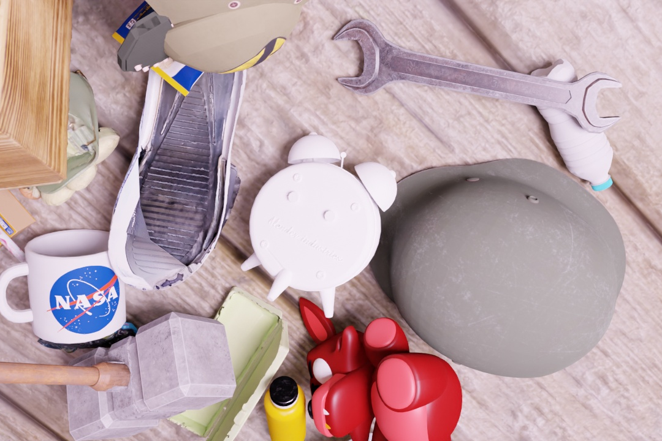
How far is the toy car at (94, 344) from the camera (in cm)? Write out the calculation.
Endpoints: (45, 346), (137, 328)
True size ≈ 10.4 cm
Apparent size = √((137 - 45)² + (346 - 328)²) = 94 px
Focal length ≈ 560 px
Distance from the camera = focal length · true size / apparent size = 560 · 10.4 / 94 = 62.0 cm
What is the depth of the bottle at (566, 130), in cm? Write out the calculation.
Endpoints: (544, 68), (603, 190)
True size ≈ 13.4 cm
Apparent size = √((603 - 544)² + (190 - 68)²) = 136 px
Distance from the camera = focal length · true size / apparent size = 560 · 13.4 / 136 = 55.2 cm
